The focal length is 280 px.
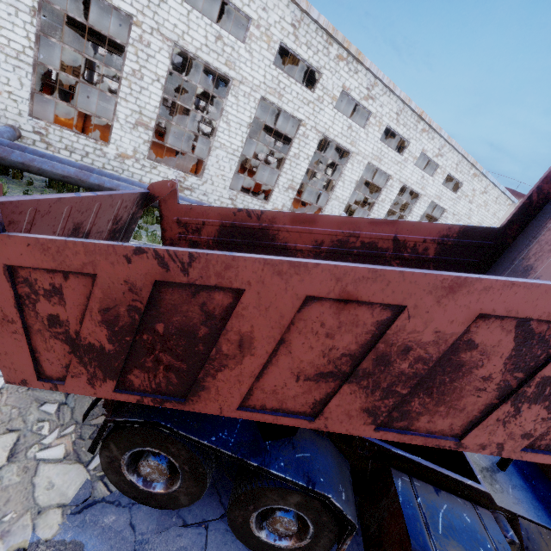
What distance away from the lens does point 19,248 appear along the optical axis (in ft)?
6.92

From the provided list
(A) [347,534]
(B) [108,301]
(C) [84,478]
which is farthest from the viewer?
(C) [84,478]

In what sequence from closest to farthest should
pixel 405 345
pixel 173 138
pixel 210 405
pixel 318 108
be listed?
pixel 405 345, pixel 210 405, pixel 318 108, pixel 173 138

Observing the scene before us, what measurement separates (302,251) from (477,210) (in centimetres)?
3176

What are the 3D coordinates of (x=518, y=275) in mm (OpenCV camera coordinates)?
(3583, 6, 4059)

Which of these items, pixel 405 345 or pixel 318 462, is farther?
pixel 318 462

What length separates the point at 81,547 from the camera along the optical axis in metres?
2.78

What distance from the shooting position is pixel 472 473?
364 centimetres

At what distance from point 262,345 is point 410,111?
74.1 ft

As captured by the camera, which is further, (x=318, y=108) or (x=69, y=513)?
(x=318, y=108)

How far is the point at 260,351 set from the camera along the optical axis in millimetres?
2148

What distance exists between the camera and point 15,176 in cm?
982

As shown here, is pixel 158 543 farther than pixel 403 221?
No

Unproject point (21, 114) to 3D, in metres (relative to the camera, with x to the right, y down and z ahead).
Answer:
(-10.26, -6.53, 11.15)

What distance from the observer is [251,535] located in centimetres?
319

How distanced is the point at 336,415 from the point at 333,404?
0.38ft

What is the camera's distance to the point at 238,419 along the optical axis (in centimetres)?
312

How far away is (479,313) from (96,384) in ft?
10.2

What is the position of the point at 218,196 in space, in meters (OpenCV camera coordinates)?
(-3.38, -4.65, 16.25)

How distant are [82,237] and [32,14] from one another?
1240 cm

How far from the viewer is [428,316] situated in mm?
1894

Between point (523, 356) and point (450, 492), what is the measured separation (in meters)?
2.68

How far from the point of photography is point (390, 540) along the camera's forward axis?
2951 millimetres
